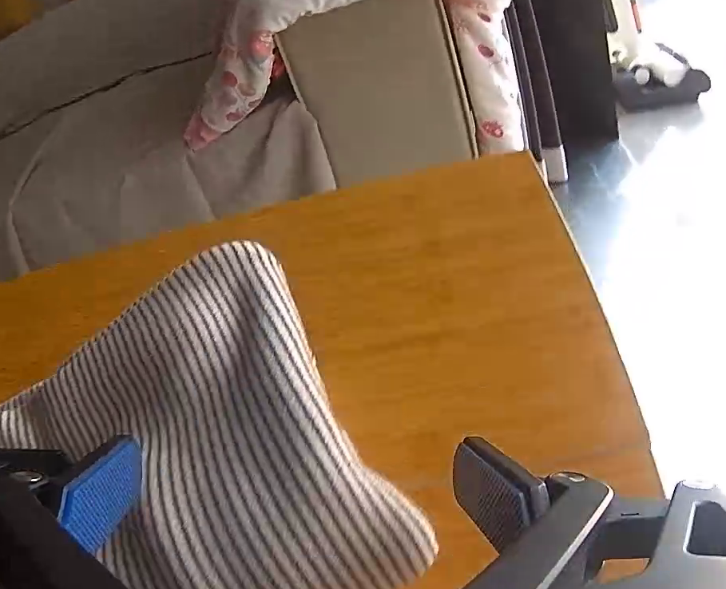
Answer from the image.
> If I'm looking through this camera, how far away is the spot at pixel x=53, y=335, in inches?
15.9 in.
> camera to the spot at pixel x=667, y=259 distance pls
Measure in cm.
109.0 cm.
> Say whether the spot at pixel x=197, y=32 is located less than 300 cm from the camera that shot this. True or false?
True.
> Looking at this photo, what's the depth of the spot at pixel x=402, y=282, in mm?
344 mm.
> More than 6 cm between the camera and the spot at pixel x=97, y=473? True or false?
True.
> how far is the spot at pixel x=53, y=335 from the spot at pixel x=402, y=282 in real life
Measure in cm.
26.4 cm.
